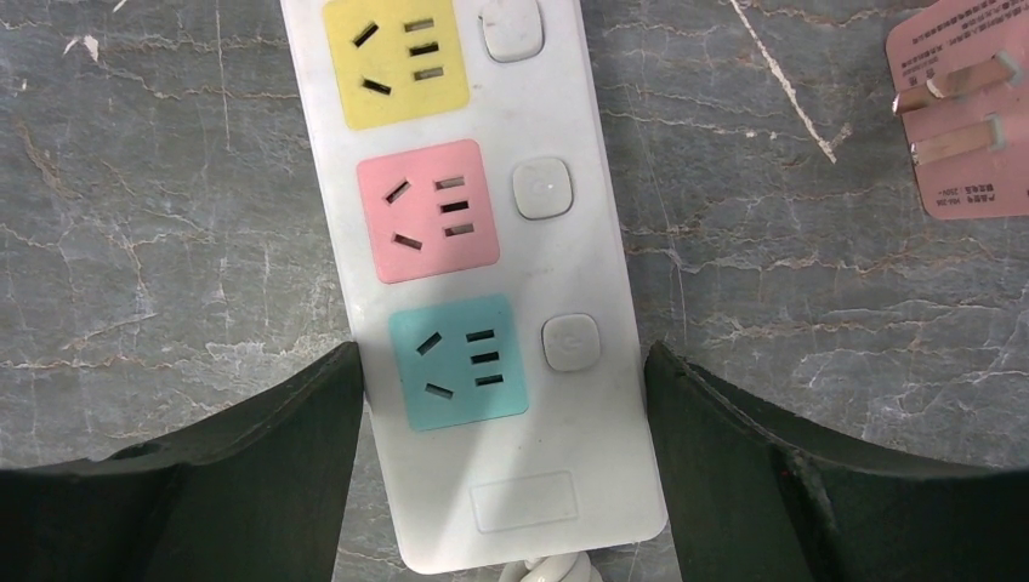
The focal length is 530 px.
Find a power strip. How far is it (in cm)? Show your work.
Pixel: (448, 96)
Edges: (343, 291), (620, 243)
Size in pixels = √((620 - 343)² + (291 - 243)²) = 281 px
Real size ≈ 7.6 cm
Distance = focal length × real size / size in pixels = 530 × 7.6 / 281 = 14.3 cm
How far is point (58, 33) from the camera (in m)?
0.169
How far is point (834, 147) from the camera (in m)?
0.164
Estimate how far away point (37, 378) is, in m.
0.181
